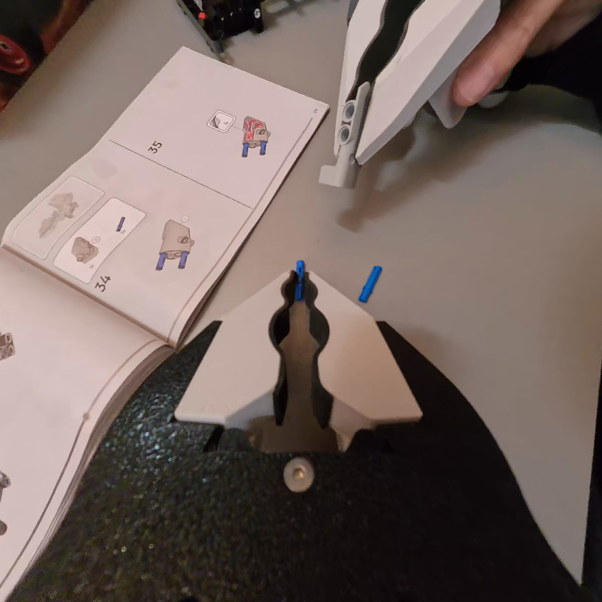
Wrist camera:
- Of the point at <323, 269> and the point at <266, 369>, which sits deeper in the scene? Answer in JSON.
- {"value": "point at <323, 269>"}
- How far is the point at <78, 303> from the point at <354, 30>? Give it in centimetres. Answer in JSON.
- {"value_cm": 18.6}
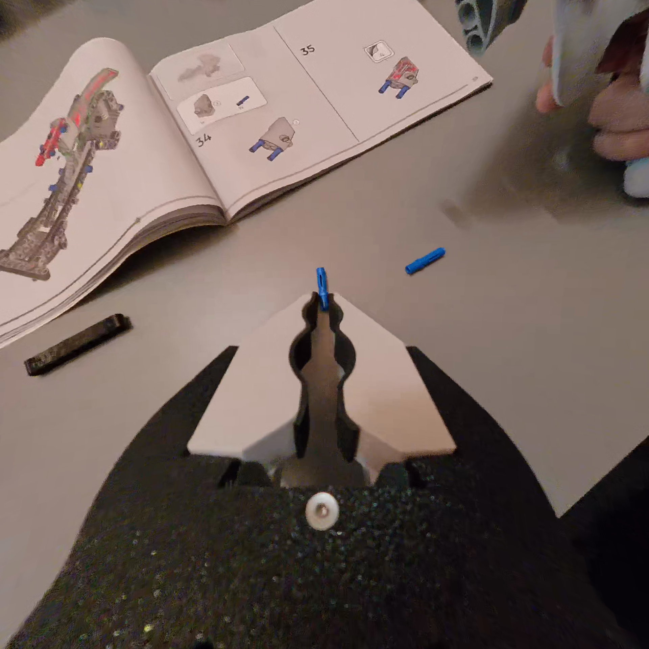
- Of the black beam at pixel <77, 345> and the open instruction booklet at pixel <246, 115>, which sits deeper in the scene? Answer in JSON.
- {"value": "open instruction booklet"}
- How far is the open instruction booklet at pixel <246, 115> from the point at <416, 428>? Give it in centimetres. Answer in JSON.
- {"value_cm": 20.9}
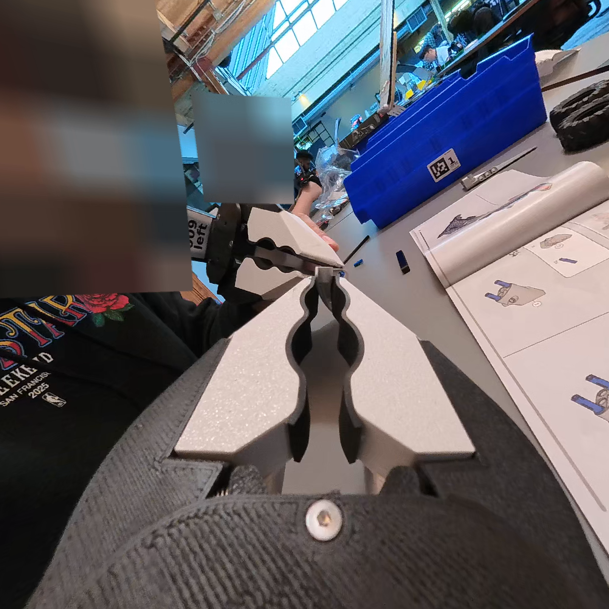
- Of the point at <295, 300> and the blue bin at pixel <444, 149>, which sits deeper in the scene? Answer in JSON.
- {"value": "blue bin at pixel <444, 149>"}
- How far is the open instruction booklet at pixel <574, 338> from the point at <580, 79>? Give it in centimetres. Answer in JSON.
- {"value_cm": 53.9}
